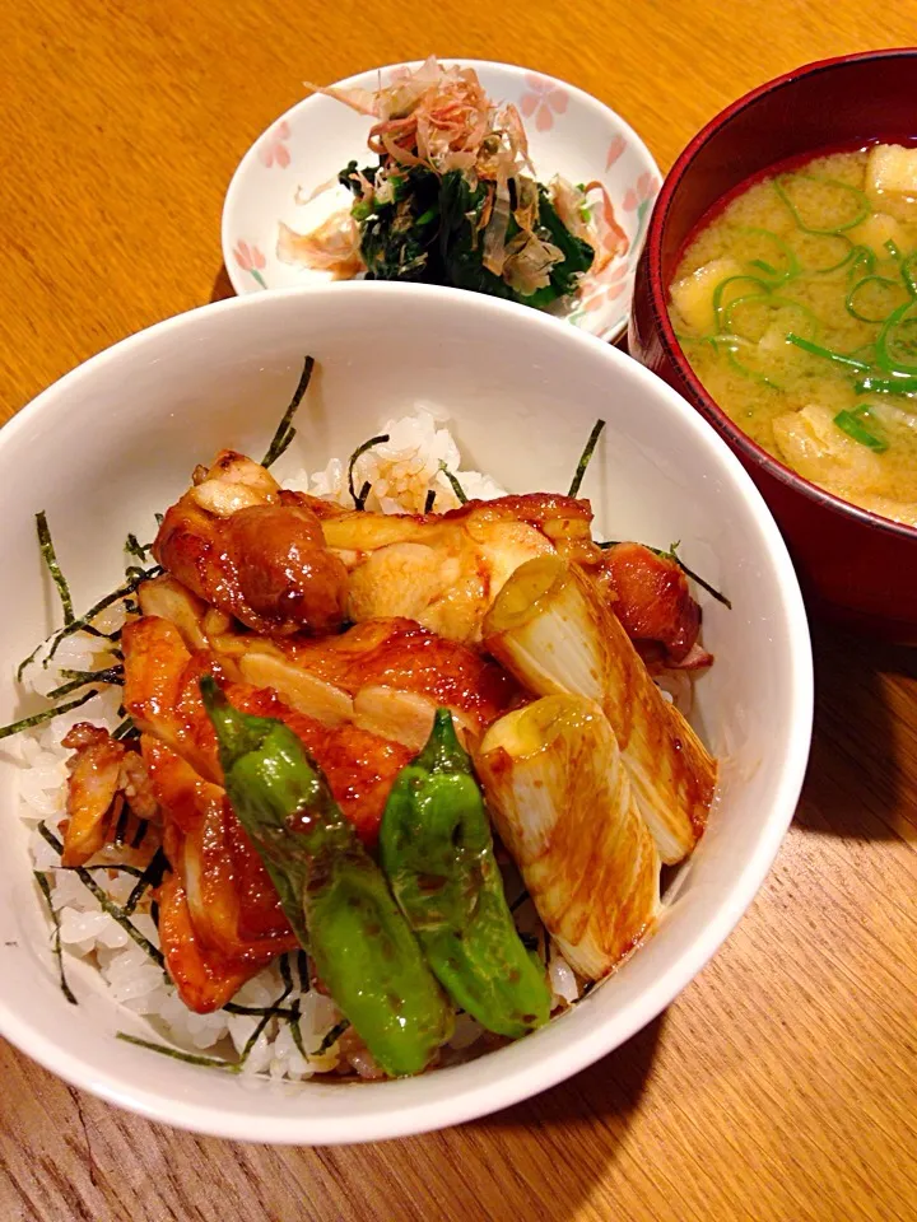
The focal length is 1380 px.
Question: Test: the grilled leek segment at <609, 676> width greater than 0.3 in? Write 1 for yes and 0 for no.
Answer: 1

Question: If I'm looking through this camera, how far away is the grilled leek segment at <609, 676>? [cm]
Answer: 23.4 cm

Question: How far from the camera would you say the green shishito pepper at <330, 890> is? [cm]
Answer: 21.7 cm

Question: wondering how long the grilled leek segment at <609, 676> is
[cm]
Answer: 5.4 cm

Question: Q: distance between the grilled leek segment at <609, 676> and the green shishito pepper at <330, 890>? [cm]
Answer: 5.9 cm

